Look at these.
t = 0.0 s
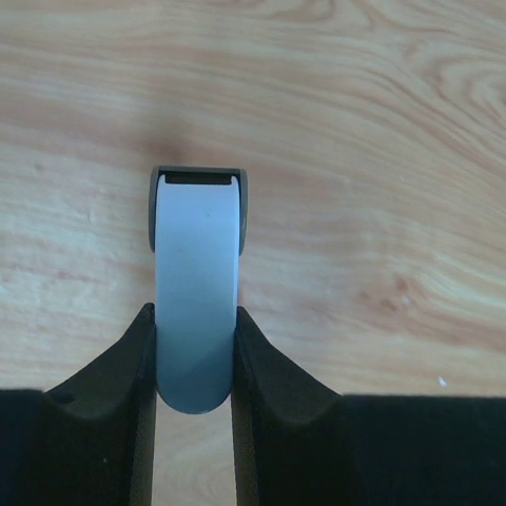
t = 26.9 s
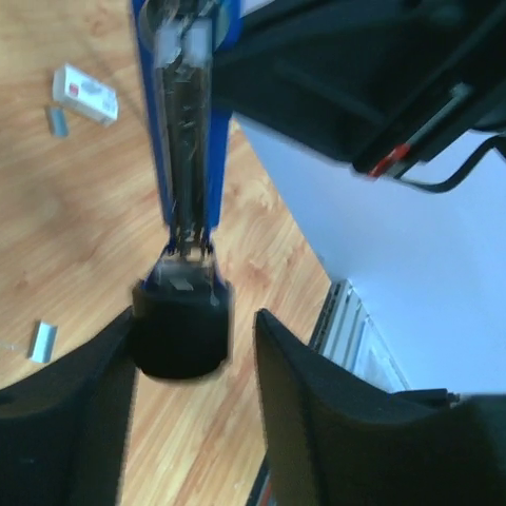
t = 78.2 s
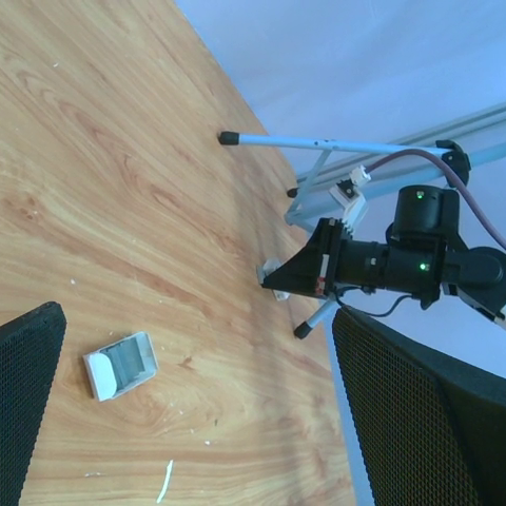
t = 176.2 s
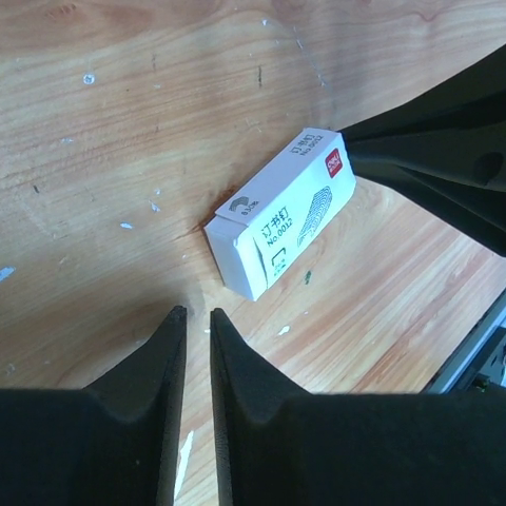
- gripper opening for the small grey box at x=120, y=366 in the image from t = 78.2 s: 33 millimetres.
